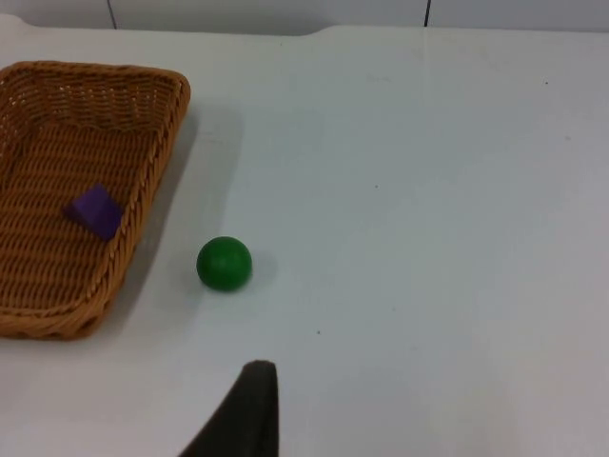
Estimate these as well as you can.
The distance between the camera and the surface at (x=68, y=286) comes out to 469 mm.
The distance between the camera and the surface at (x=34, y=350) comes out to 433 mm.
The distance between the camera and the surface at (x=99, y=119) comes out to 597 mm.
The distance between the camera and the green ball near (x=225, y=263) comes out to 444 mm.
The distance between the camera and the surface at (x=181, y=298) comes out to 464 mm.
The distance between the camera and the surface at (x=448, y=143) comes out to 589 mm.
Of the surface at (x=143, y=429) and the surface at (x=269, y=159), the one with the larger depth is the surface at (x=269, y=159).
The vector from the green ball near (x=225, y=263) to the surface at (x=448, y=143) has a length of 278 mm.
